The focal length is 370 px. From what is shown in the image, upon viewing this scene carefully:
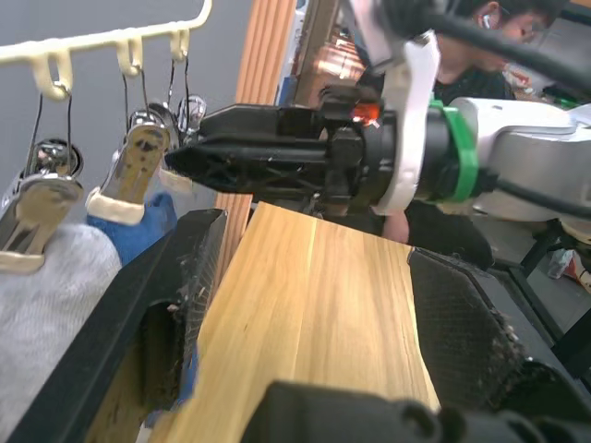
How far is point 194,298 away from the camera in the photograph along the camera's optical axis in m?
0.066

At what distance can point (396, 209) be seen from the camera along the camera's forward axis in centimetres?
17.4

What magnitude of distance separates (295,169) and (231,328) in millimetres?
249

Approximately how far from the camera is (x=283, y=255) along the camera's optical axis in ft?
1.590

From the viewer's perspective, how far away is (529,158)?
16.8cm

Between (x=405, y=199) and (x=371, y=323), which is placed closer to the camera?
(x=405, y=199)

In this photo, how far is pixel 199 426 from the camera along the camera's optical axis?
27.3 cm

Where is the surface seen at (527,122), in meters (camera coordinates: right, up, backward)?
(0.113, 0.048, -0.173)

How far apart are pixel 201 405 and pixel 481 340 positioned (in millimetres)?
274

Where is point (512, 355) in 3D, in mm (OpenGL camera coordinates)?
(37, -23, -61)

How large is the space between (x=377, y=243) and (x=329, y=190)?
402 mm

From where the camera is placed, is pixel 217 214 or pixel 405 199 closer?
pixel 217 214

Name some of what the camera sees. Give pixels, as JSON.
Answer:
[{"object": "person", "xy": [456, 59]}]

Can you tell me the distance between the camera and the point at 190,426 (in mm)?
271

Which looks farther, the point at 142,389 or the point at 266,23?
the point at 266,23

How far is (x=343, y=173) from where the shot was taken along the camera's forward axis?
16.2cm

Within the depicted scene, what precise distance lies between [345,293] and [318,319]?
6.2cm

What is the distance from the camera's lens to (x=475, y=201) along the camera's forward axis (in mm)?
180
